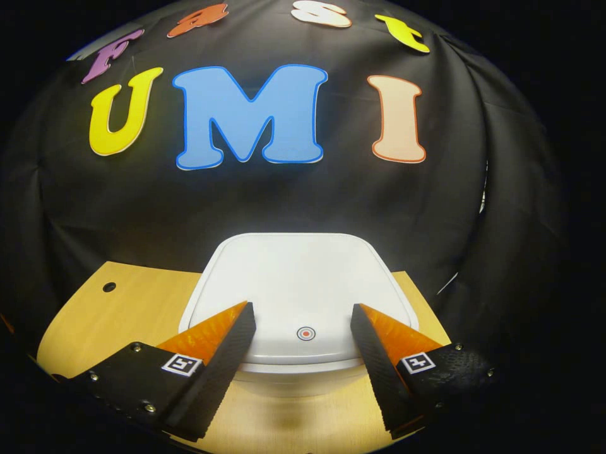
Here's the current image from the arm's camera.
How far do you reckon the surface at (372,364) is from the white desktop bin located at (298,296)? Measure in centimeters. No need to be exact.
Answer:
I'd say 11 centimeters.
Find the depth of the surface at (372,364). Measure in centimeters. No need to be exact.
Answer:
Its depth is about 8 centimeters.
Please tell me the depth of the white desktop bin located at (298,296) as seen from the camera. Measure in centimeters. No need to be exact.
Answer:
Looks like 18 centimeters.
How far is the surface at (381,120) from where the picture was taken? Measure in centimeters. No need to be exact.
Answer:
Approximately 39 centimeters.
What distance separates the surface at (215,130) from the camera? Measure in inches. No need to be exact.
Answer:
It's 14 inches away.
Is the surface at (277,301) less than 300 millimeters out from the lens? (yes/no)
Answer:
yes
